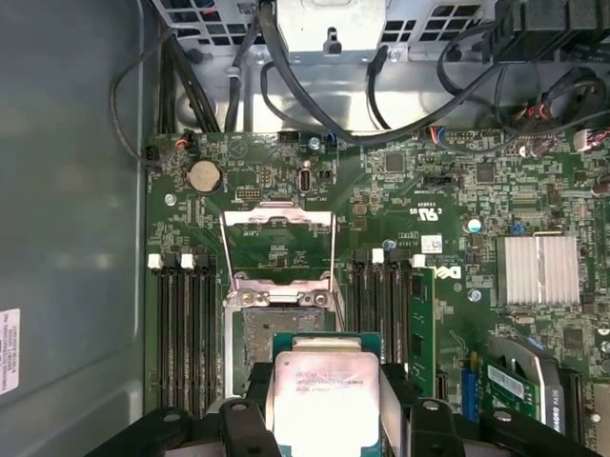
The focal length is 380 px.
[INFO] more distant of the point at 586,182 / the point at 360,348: point at 586,182
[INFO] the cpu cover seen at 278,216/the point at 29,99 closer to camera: point at 29,99
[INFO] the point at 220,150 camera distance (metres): 0.247
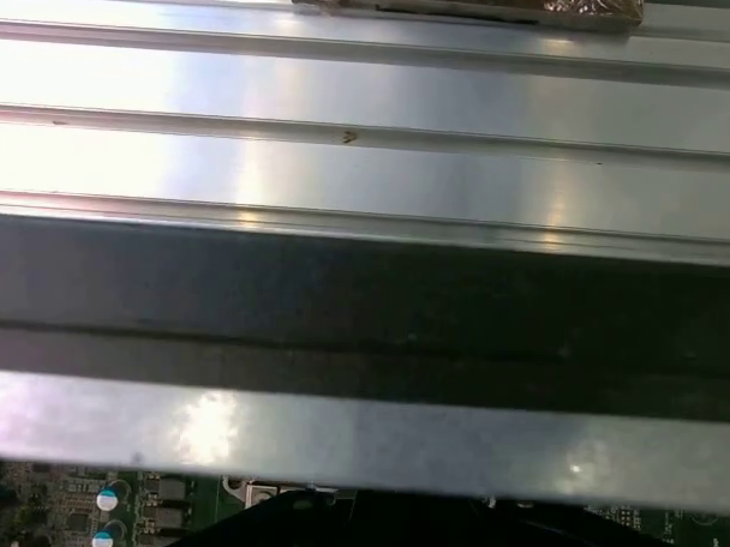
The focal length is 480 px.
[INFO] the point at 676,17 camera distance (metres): 0.216
